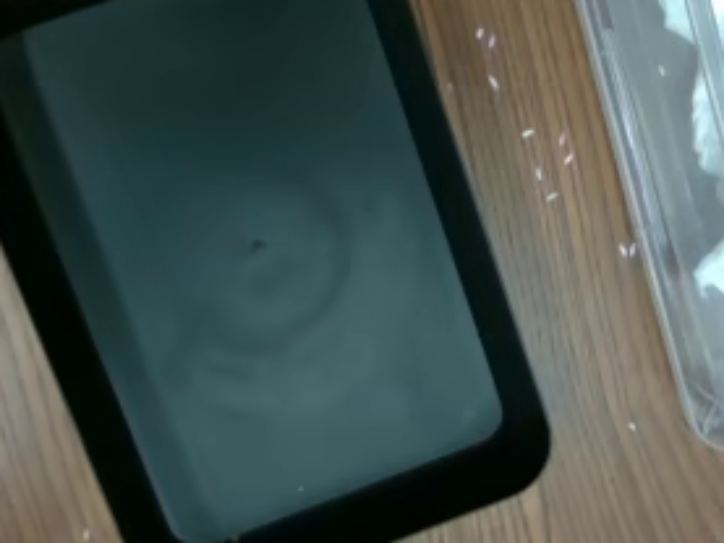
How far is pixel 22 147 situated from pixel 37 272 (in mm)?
55

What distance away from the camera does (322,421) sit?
0.403 m

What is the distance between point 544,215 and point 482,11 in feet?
0.326

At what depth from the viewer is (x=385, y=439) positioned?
0.408 meters

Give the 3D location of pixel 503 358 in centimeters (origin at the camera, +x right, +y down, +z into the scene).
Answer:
(6.7, 4.1, 40.8)

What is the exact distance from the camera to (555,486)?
1.391 ft

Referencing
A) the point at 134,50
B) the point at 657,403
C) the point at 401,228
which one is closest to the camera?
the point at 134,50

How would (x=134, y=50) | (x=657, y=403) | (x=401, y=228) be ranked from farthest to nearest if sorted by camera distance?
(x=657, y=403) > (x=401, y=228) > (x=134, y=50)

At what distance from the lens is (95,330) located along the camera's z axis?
0.384 metres

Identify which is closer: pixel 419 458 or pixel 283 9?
pixel 283 9

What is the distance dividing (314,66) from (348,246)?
8.3 cm

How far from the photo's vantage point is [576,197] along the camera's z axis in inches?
15.84

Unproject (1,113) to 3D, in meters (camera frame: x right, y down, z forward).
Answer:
(-0.157, -0.069, 0.362)

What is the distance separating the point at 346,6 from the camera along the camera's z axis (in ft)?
1.222

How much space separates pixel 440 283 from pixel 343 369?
6.0 cm

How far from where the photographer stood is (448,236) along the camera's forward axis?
0.395m

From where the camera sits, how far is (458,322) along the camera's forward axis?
40.3cm

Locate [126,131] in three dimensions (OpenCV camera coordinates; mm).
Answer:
(-104, -62, 371)

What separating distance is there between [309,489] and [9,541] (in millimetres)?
140

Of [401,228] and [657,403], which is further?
[657,403]

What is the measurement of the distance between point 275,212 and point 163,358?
8.4 cm

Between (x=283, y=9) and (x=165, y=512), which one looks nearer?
(x=283, y=9)

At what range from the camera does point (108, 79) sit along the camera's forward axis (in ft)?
1.202
